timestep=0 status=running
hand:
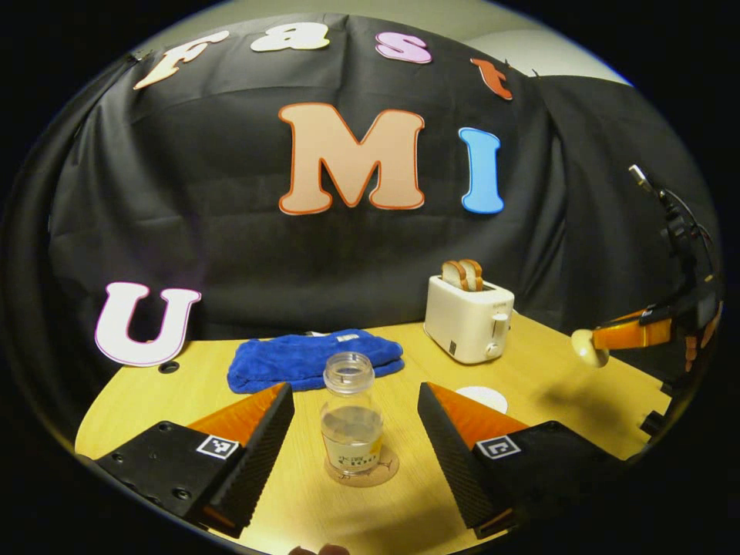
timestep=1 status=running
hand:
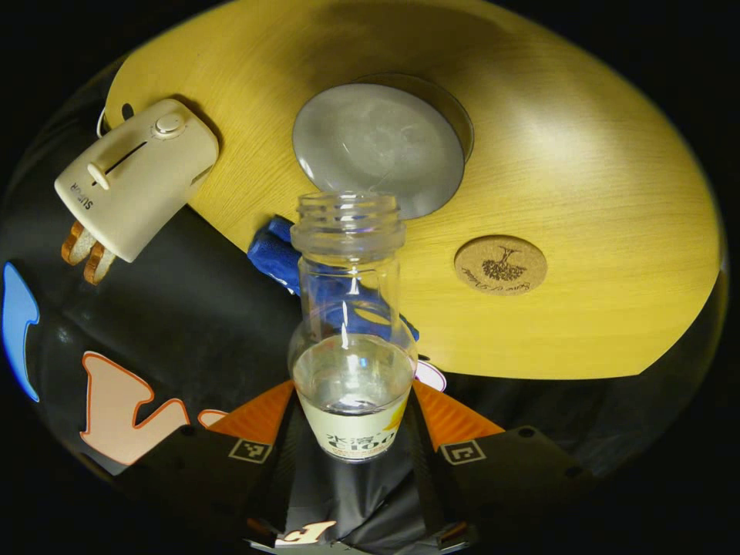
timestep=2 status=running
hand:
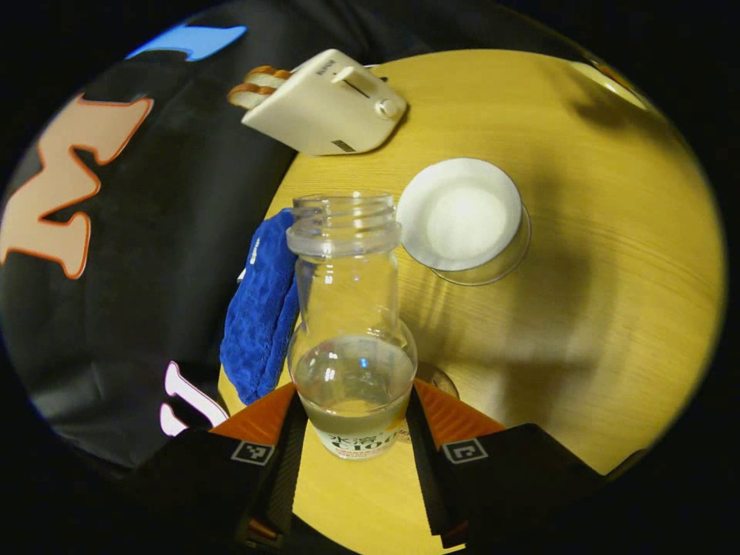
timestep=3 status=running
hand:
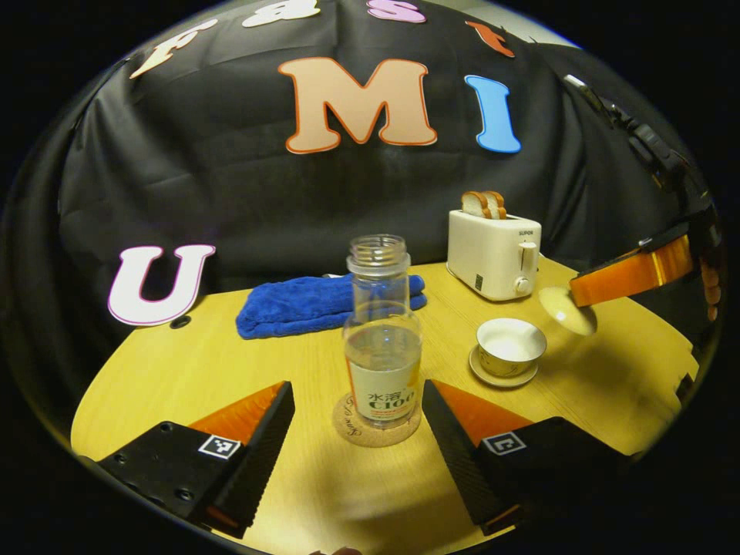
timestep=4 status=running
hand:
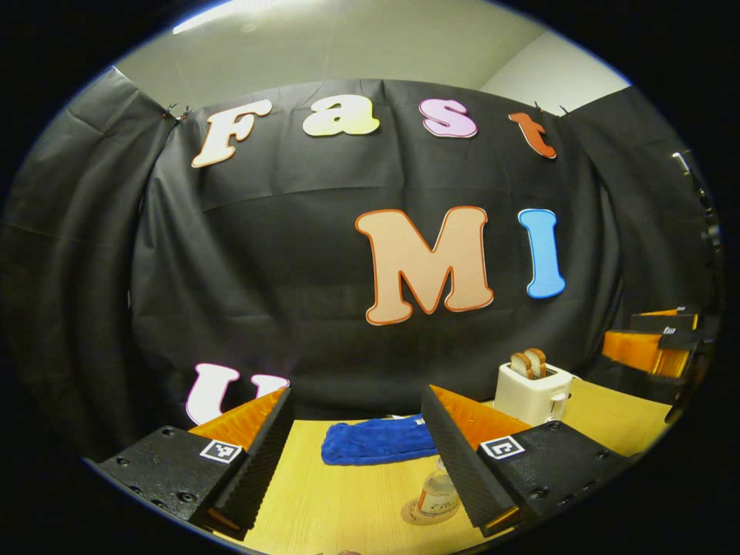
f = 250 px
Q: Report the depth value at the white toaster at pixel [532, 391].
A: Roughly 36 centimetres.
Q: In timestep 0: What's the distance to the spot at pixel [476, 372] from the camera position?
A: Estimated at 41 centimetres.
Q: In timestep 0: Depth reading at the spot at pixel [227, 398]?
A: Roughly 31 centimetres.
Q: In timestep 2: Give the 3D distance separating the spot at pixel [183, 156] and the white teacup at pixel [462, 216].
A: Around 41 centimetres.
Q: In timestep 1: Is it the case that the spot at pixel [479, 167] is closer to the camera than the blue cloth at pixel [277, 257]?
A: Yes.
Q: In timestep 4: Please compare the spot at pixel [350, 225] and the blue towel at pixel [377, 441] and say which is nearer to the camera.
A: The blue towel at pixel [377, 441], it seems.
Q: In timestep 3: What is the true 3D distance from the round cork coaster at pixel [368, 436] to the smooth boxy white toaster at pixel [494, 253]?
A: Around 35 centimetres.
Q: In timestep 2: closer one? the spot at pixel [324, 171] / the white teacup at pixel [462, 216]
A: The white teacup at pixel [462, 216], I think.
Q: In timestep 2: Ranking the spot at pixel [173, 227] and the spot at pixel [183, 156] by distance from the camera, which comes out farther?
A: The spot at pixel [173, 227] is further.
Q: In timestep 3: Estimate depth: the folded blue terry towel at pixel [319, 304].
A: Looks like 38 centimetres.
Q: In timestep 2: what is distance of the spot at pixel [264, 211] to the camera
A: Maybe 42 centimetres.
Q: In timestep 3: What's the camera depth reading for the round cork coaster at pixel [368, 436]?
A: Its depth is about 17 centimetres.
